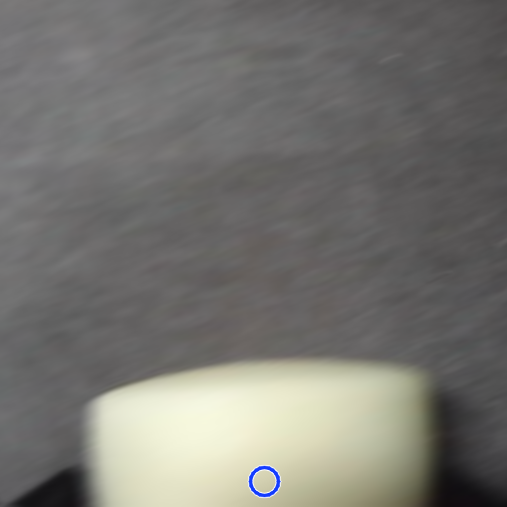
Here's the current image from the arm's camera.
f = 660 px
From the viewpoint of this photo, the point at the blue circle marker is 10 centimetres away.
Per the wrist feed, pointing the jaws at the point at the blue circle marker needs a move up.
